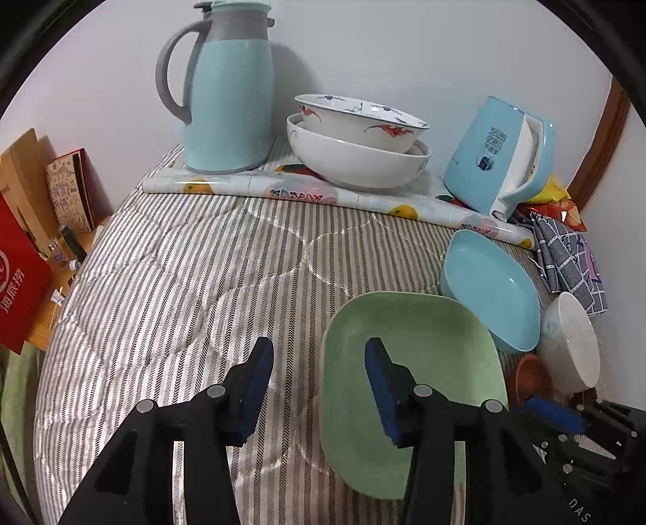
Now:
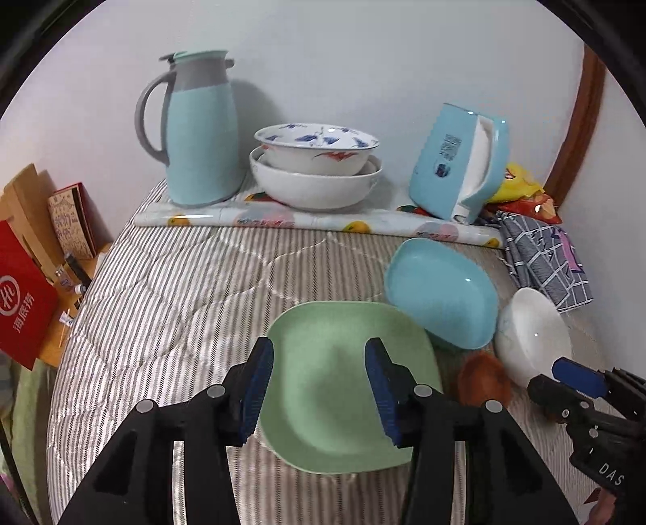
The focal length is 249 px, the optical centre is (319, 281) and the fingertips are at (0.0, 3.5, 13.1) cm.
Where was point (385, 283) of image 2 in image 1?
[437, 275]
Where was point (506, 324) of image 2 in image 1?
[552, 328]
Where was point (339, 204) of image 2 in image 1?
[386, 183]
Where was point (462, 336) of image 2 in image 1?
[514, 337]
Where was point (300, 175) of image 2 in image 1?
[352, 144]
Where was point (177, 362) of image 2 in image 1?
[197, 361]
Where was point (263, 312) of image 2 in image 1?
[307, 300]
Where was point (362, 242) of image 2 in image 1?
[408, 228]
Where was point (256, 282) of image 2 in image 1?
[296, 263]
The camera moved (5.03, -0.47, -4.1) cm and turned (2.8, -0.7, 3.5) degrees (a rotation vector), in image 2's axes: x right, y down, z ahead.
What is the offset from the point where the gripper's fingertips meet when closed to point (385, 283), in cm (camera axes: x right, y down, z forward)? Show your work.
Same point in image 1: (437, 275)
Lens distortion: too large to triangulate
Depth by eye ≈ 24.8 cm
Right of the camera ≈ 6.7 cm
Down from the camera ≈ 0.3 cm
Offset = (right, down, depth) − fingertips = (6.7, 0.3, 24.8) − (0.0, 3.5, 13.1) = (6.7, -3.2, 11.7) cm
Between the fingers? no
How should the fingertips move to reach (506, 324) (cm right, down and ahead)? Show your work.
Same point in image 1: (552, 328)
Lens distortion: too large to triangulate
Depth by eye ≈ 20.0 cm
Right of the camera ≈ 19.4 cm
Down from the camera ≈ 4.5 cm
Offset = (right, down, depth) − fingertips = (19.4, 4.5, 20.0) − (0.0, 3.5, 13.1) = (19.4, 1.0, 6.9) cm
Between the fingers? no
